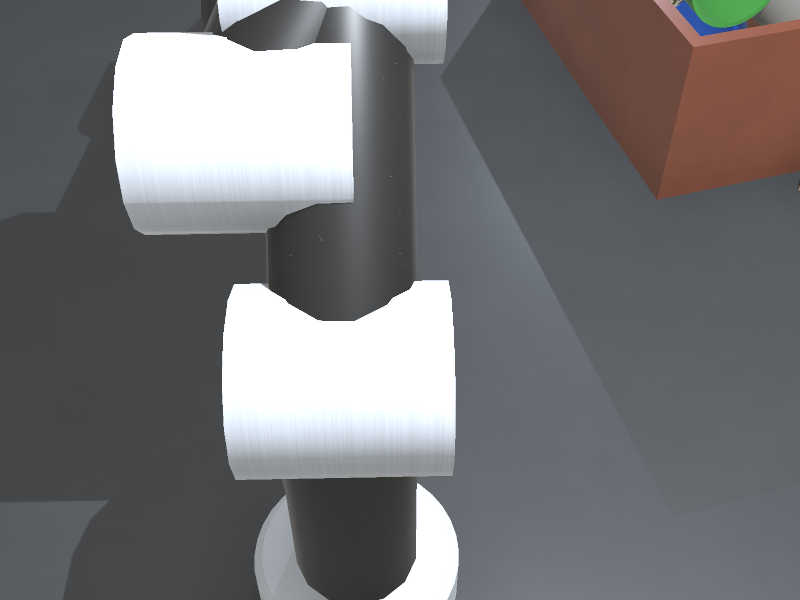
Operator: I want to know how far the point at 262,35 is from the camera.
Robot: About 0.345m from the camera.
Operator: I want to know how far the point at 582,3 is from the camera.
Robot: About 0.738m from the camera.
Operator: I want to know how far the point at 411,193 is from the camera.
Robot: About 0.369m from the camera.
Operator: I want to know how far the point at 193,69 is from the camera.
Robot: About 0.339m from the camera.
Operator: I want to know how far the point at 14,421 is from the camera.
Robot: About 0.564m from the camera.
